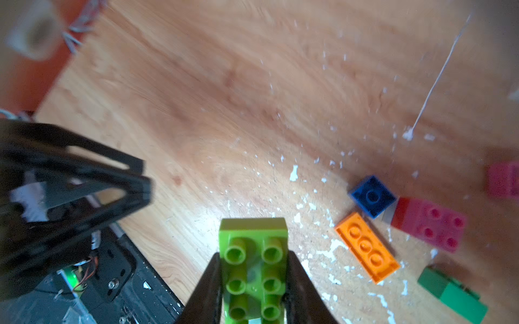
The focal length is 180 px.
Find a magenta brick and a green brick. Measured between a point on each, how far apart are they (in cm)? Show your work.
Magenta brick: pixel (435, 224), depth ≈ 15.4 cm
Green brick: pixel (447, 289), depth ≈ 16.7 cm
Offset in the image plane ≈ 6.6 cm
Depth offset = 16.7 − 15.4 = 1.3 cm
Straight-line distance = √(offset in the image plane² + depth offset²) = √(6.6² + 1.3²) = 6.7 cm
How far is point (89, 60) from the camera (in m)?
0.36
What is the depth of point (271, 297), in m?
0.09
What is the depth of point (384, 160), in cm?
22.0
